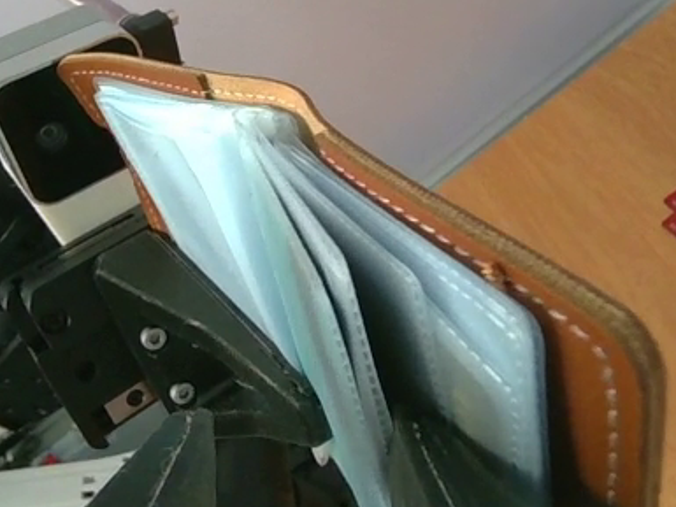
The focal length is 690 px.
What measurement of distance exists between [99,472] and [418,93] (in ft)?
1.491

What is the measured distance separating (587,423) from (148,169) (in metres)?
0.115

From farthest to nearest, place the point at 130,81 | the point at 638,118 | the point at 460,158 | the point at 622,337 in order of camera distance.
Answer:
the point at 460,158, the point at 638,118, the point at 130,81, the point at 622,337

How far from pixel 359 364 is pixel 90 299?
0.115m

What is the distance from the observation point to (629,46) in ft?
1.994

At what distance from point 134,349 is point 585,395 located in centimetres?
14.7

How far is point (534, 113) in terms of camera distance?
640 millimetres

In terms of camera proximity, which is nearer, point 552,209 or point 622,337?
point 622,337

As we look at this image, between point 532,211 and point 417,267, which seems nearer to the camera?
point 417,267

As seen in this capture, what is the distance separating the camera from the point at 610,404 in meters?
0.081

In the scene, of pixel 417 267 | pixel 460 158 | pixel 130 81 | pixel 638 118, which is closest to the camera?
pixel 417 267

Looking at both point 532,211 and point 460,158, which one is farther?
point 460,158

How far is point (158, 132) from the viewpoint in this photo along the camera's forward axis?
141mm

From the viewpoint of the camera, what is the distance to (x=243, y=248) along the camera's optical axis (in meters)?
0.140

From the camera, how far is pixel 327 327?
0.377 ft

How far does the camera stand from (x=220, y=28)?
592 millimetres

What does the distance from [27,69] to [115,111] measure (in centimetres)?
2.6

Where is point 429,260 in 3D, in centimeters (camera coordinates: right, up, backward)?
(1.2, -0.1, -9.1)

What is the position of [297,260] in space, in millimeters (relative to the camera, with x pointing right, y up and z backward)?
(-7, -1, -111)

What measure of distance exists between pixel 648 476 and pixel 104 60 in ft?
0.429

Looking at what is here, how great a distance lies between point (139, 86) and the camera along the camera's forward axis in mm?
143

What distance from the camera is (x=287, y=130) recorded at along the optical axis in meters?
0.105

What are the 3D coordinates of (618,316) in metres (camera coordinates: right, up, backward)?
(0.030, -0.007, -0.076)
